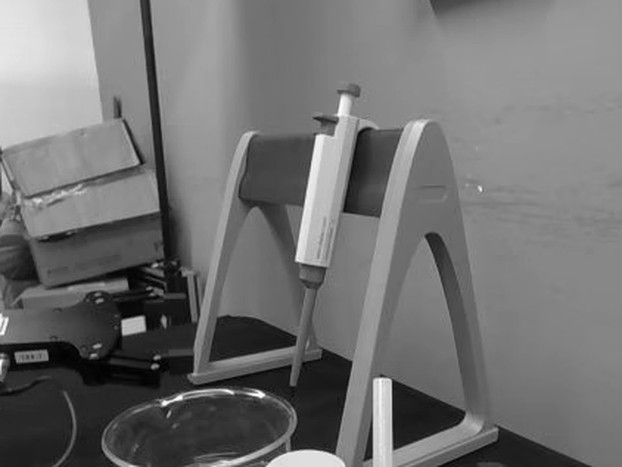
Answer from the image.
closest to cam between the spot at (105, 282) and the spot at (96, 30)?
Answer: spot at (105, 282)
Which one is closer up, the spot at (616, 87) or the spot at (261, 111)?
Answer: spot at (616, 87)
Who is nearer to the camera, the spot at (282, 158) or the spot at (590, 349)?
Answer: spot at (282, 158)
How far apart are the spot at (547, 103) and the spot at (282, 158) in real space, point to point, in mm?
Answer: 376
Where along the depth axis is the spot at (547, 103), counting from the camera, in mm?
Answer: 735
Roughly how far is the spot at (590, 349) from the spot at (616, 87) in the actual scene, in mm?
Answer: 322
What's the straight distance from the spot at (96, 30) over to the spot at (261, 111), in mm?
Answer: 1430
